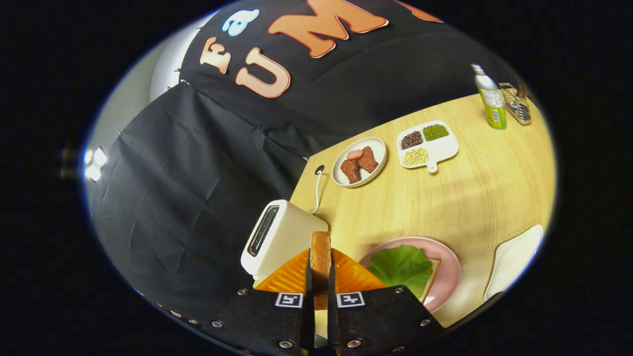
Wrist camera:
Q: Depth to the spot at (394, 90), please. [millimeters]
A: roughly 471mm
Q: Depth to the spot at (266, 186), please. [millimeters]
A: roughly 1038mm
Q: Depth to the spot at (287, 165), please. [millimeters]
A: roughly 1113mm
